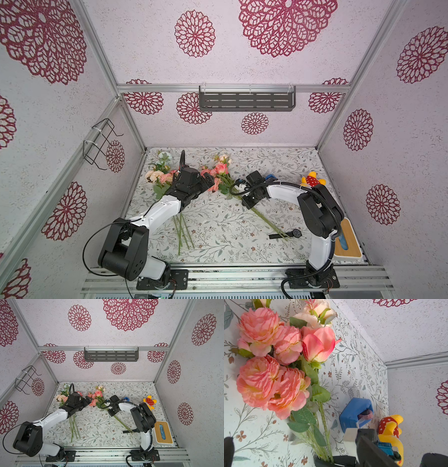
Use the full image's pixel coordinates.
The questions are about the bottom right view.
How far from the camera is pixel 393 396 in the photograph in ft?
2.690

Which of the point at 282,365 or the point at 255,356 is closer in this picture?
the point at 255,356

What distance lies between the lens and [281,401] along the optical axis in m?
0.165

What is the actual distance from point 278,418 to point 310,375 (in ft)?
0.293

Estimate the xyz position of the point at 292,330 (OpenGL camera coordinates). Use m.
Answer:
(-0.066, 0.076, -0.183)

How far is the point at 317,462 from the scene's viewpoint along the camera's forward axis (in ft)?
0.914

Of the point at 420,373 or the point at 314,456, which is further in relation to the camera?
the point at 420,373

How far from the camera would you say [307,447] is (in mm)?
266

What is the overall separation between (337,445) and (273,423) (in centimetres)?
19.4

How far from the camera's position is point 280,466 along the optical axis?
21.4 cm

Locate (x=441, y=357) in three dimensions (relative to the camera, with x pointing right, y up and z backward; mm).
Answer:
(455, 117, -740)

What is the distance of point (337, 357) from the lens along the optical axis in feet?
1.250

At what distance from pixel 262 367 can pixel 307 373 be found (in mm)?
76

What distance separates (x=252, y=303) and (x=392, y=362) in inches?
30.40

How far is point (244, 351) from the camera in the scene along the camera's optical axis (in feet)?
0.501

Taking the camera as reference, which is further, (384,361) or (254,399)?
(384,361)

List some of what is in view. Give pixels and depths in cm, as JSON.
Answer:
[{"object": "pink bouquet", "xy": [274, 367], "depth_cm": 16.0}]

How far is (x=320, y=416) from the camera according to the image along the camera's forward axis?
303 mm
